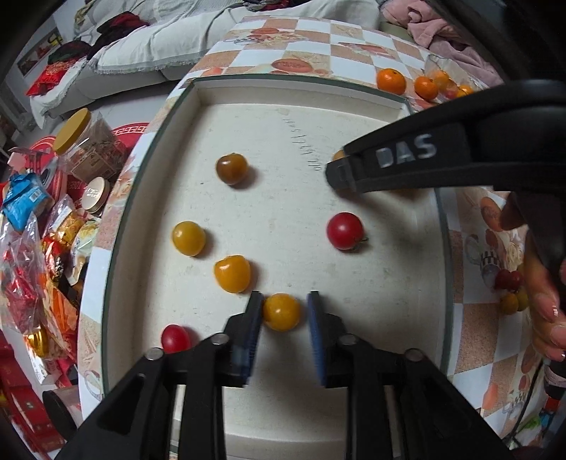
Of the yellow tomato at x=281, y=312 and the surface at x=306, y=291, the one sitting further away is the surface at x=306, y=291.
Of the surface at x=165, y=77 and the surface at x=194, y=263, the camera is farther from the surface at x=165, y=77.
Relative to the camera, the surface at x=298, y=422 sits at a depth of 10.6 centimetres.
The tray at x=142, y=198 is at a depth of 12.6 centimetres.
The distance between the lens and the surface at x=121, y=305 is 10.9 centimetres.
